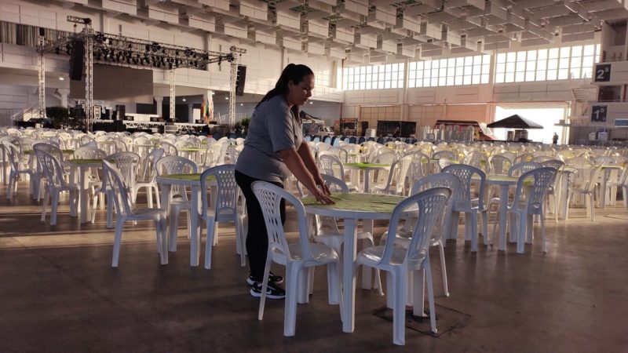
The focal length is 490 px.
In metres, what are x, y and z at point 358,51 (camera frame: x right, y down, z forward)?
(2.45, -6.92, 27.12)

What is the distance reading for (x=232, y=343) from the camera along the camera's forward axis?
2.46 m

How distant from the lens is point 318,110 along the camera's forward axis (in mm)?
36500

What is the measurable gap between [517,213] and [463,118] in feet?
84.0

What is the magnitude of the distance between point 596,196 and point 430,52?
1785 centimetres

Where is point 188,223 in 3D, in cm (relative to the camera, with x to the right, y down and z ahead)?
(-129, 49, 502)

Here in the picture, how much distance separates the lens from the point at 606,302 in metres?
3.29

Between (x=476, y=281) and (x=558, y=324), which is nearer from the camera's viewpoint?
(x=558, y=324)

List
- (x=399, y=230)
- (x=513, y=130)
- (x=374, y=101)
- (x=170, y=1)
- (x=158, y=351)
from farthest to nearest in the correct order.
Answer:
(x=374, y=101)
(x=513, y=130)
(x=170, y=1)
(x=399, y=230)
(x=158, y=351)

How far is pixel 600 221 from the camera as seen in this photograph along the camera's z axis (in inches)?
259

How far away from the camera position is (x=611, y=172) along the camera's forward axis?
845 centimetres

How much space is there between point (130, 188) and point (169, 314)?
281 cm

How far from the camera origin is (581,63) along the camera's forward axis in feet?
80.9

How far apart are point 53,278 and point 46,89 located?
95.5ft

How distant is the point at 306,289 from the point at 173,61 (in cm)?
2147

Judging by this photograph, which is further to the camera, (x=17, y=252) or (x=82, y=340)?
(x=17, y=252)

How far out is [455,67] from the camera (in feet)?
96.0

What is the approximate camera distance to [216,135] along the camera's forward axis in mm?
18859

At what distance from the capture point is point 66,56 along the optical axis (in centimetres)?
2169

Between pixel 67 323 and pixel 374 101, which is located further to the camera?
pixel 374 101

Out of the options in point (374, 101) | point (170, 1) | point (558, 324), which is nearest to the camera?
point (558, 324)

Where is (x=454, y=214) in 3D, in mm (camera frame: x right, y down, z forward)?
(1456, 396, 5102)

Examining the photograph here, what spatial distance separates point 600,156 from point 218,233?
7.33 metres
